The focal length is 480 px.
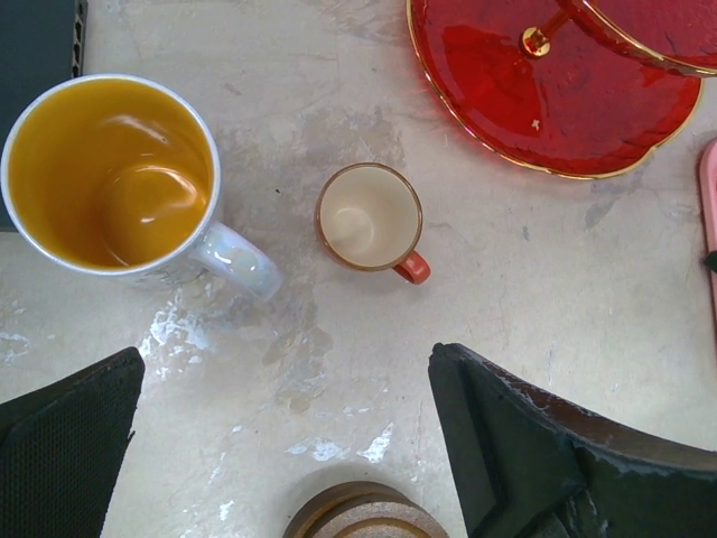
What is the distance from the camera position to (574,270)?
38.1 centimetres

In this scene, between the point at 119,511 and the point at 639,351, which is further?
the point at 639,351

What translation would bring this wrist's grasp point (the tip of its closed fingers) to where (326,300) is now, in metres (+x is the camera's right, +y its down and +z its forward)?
(-0.003, -0.005, 0.184)

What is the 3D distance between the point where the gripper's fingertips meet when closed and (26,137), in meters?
0.151

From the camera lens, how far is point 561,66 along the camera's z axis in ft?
1.289

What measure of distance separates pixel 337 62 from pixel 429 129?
83 mm

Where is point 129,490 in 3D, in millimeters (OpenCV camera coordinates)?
(-144, 138, 287)

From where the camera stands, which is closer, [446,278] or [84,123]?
[84,123]

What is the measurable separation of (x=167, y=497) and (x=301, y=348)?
0.126 metres

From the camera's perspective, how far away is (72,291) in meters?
0.289

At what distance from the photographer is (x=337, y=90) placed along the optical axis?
347mm

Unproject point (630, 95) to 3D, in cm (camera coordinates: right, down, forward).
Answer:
(21.4, -13.7, 39.8)

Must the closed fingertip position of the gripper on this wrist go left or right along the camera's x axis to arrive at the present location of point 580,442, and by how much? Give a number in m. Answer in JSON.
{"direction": "right", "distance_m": 0.055}

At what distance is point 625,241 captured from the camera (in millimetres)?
395

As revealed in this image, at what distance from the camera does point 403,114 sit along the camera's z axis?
14.09 inches

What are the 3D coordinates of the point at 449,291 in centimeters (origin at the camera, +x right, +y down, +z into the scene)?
(6.5, 1.7, 35.4)

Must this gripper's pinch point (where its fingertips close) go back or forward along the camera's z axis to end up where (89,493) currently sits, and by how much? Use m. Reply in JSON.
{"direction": "back", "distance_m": 0.040}

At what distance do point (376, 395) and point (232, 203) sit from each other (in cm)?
16.4

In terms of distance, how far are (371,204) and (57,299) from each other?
20.5 cm

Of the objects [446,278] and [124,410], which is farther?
[446,278]

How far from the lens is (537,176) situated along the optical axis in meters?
0.381

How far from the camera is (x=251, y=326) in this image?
316 mm

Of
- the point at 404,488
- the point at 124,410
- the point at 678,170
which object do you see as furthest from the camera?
the point at 678,170

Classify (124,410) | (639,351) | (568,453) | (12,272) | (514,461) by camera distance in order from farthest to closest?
(639,351) → (12,272) → (124,410) → (514,461) → (568,453)

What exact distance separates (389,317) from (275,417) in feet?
0.339

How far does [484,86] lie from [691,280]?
0.230 metres

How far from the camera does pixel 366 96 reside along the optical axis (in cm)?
35.2
